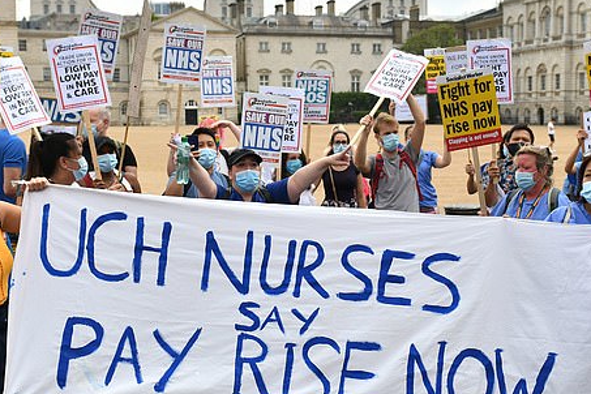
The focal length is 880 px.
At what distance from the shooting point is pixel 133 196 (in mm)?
4027

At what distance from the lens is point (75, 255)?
397cm

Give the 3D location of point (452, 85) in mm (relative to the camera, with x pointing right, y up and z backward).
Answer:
(1303, 927, -7294)

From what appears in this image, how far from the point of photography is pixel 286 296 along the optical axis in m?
4.01

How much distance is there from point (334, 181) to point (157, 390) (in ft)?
14.0

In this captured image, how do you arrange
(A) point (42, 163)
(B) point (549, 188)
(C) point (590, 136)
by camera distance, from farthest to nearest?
1. (C) point (590, 136)
2. (B) point (549, 188)
3. (A) point (42, 163)

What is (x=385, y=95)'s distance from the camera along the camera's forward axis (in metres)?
7.71

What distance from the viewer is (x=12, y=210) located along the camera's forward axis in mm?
4080

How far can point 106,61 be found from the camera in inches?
345

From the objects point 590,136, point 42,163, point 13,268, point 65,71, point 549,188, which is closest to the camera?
point 13,268

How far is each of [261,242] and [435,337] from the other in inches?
35.4

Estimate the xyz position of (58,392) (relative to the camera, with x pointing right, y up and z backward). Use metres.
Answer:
(-1.03, -0.84, -3.84)

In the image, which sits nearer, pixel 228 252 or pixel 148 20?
pixel 228 252

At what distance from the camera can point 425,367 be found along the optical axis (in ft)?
13.0

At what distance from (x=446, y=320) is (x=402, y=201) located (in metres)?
4.00

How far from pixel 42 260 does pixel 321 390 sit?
1368 millimetres

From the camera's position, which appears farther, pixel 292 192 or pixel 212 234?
pixel 292 192

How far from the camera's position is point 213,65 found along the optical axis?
9.59 meters

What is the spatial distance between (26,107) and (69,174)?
7.80 feet

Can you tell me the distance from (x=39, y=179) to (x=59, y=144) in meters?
0.89

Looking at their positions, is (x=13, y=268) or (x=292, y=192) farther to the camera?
(x=292, y=192)

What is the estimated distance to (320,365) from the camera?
3964mm

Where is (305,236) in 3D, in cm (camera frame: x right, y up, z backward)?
(5, -18, -405)
